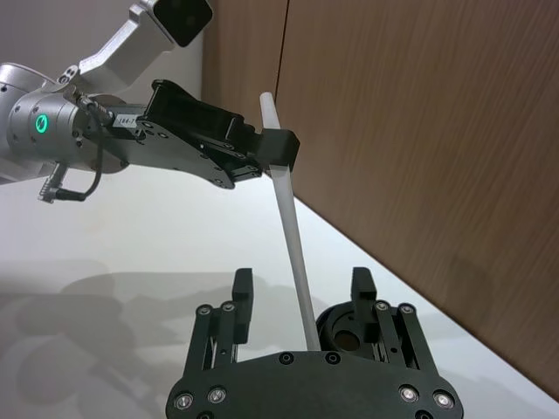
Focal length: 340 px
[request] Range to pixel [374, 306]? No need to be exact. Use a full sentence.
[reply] From the lens, pixel [374, 306] is about 15 centimetres away.
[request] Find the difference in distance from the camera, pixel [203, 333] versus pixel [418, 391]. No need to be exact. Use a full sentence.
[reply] With pixel [418, 391] set to zero depth, pixel [203, 333] sits at 3 centimetres.
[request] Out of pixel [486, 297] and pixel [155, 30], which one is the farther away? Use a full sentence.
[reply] As for pixel [486, 297] and pixel [155, 30], the farther away is pixel [486, 297].
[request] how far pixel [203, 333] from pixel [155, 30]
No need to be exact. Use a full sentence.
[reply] Pixel [203, 333] and pixel [155, 30] sit about 23 centimetres from each other.
